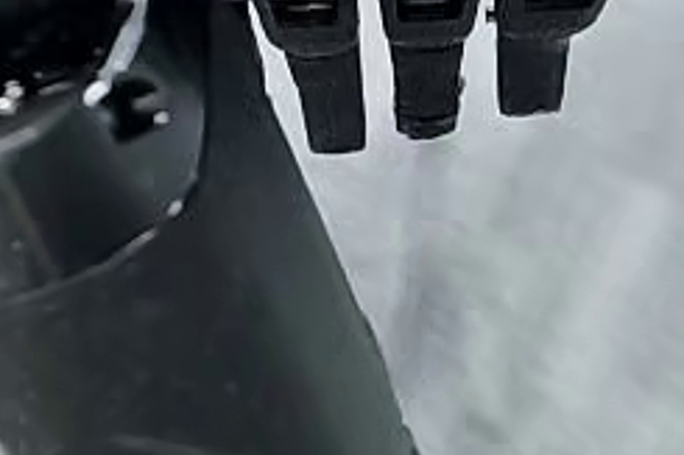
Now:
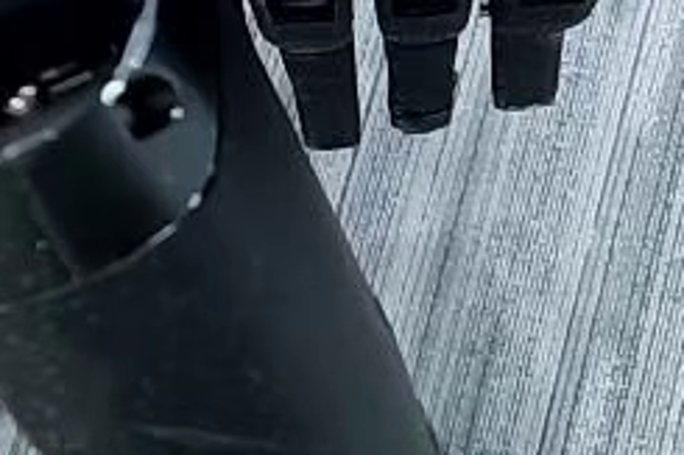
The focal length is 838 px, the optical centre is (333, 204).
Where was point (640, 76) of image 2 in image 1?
out of view
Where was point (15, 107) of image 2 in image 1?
on the gripper
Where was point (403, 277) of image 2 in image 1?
out of view
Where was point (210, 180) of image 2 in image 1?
on the gripper
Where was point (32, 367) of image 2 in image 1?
on the gripper
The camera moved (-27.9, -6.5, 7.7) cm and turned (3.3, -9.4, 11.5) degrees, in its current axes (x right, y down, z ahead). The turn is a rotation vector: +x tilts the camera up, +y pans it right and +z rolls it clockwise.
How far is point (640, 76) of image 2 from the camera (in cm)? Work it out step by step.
In image 1: out of view, so can't triangulate
Estimated depth ~ 53.3 cm
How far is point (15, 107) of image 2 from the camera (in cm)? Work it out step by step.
In image 1: it moves with the camera, so can't triangulate
Estimated depth ~ 5.7 cm
